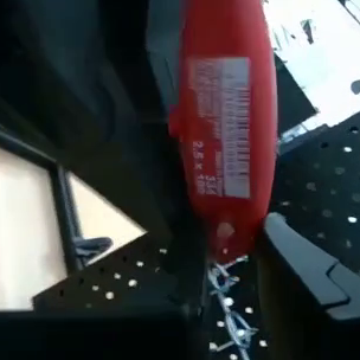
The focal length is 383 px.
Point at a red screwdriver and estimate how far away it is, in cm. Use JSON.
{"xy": [226, 94], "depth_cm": 8.8}
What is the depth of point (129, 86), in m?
0.097
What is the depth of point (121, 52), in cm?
9.5
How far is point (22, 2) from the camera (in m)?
0.076
